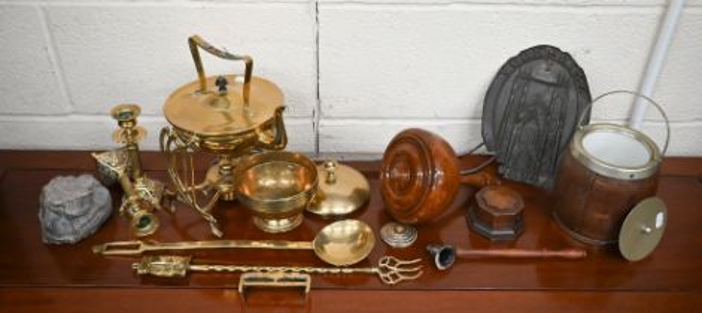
1. In this picture, how far from the camera is the brass kettle?
Around 1188 millimeters.
2. Would you mind estimating how wide the brass kettle is?
Around 189 millimeters.
